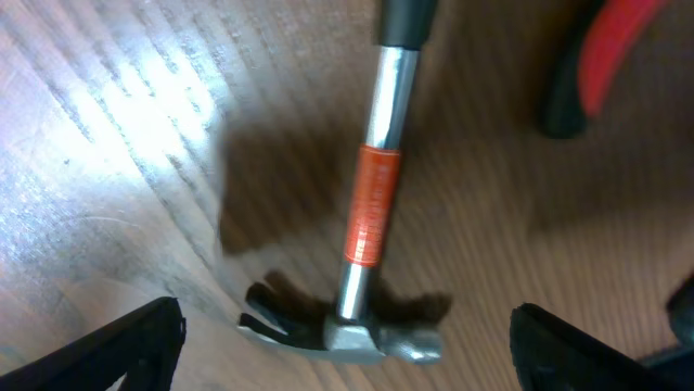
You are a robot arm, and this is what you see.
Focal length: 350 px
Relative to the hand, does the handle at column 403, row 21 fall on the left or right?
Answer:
right
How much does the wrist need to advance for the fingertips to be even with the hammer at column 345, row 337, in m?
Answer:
0.011 meters
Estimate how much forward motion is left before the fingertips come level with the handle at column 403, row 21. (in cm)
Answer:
2.0 centimeters
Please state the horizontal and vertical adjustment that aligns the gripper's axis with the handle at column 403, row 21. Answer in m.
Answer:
right: 0.013 meters and up: 0.073 meters
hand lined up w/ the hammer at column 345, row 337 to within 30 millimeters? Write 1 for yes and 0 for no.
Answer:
1
